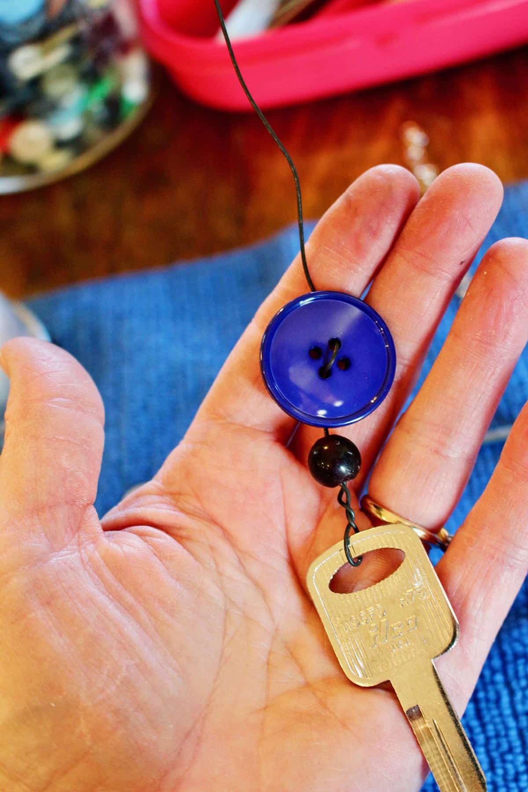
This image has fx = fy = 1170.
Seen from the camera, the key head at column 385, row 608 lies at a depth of 215 millimeters.
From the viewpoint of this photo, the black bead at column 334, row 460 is 216 millimeters away.
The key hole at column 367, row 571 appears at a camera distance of 221 millimeters.
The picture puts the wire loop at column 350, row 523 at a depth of 216 millimeters.
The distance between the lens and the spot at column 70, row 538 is 211 millimeters.
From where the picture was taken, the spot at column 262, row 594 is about 220 millimeters away.
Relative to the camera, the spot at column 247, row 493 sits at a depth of 225 millimeters.
